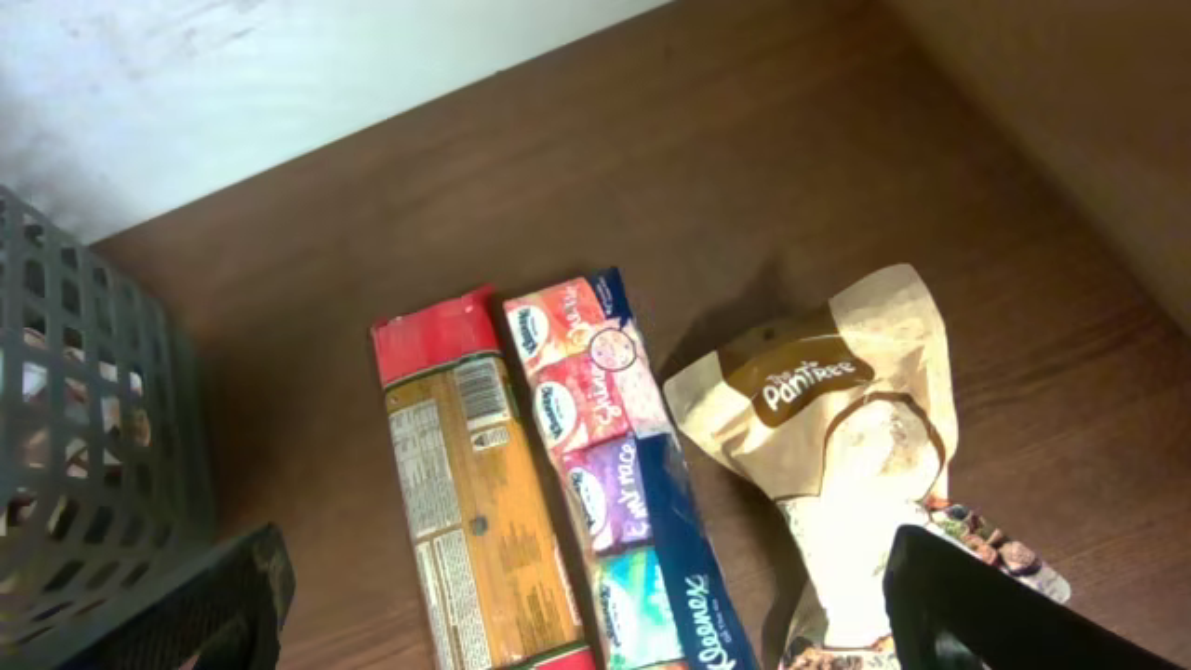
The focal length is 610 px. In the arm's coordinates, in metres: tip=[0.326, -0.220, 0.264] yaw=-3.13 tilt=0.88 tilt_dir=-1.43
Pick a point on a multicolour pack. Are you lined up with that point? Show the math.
Multicolour pack: pixel (659, 594)
Spot straight below the gripper: (659, 595)
Error right in the picture: about 0.001 m
Error up in the picture: about 0.000 m
Picture right, in the arm's axes = (cos(yaw), sin(yaw)) = (cos(-3.13), sin(-3.13)) = (-1.000, -0.012)
Picture up, in the arm's axes = (-sin(yaw), cos(yaw)) = (0.012, -1.000)
Move = error right * picture right + error up * picture up = 0.001 * (-1.000, -0.012) + 0.000 * (0.012, -1.000) = (-0.001, 0.000) m
Target = tip + move = (0.326, -0.220) + (-0.001, 0.000) = (0.325, -0.220) m
Length of the move = sqrt((-0.001)^2 + 0.000^2) = 0.001 m
Lined up (within 0.02 m)? 0.001 < 0.02, so yes
